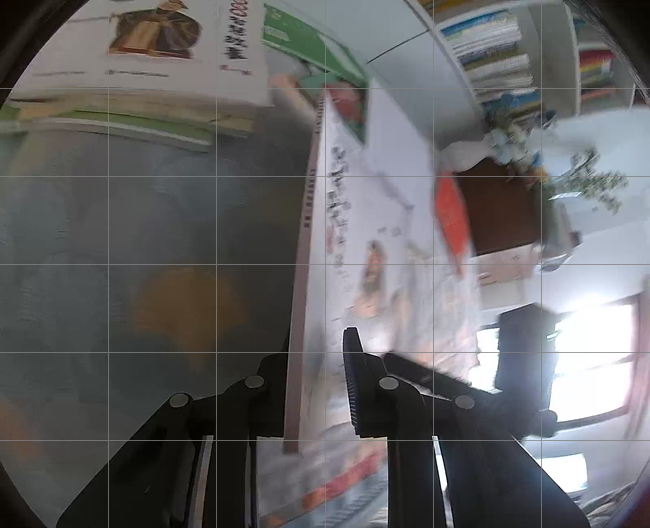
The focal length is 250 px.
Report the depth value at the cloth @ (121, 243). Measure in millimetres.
82 mm

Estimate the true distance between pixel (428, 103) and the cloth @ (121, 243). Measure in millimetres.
699 mm

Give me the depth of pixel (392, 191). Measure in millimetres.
249 mm

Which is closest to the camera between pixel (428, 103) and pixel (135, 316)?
Pixel (135, 316)

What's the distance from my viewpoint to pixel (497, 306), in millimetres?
1654 mm

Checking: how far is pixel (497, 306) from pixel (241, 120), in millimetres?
2149 mm

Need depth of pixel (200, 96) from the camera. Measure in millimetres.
99 mm

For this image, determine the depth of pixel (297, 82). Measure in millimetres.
188 mm

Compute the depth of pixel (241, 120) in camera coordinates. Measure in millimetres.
125 mm

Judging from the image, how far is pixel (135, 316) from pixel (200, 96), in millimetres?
116 mm

